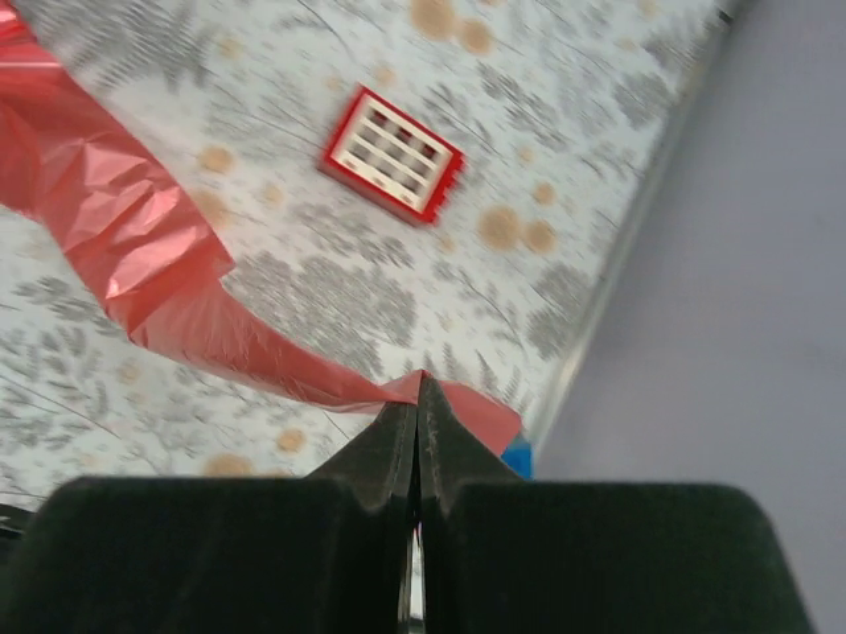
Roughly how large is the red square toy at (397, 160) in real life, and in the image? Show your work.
Physical span ~ 9.4 cm
Opposite edges: (337, 125), (446, 190)
Apparent span = sqrt((446 - 337)**2 + (190 - 125)**2) = 127 px
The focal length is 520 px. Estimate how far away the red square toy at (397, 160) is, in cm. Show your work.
Distance = focal length * physical span / apparent span = 520 * 9.4 / 127 = 38.5 cm
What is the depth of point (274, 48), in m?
0.38
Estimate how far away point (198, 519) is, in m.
0.03
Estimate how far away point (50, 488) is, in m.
0.36
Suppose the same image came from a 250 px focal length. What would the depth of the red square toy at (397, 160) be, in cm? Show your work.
Distance = focal length * physical span / apparent span = 250 * 9.4 / 127 = 18.5 cm
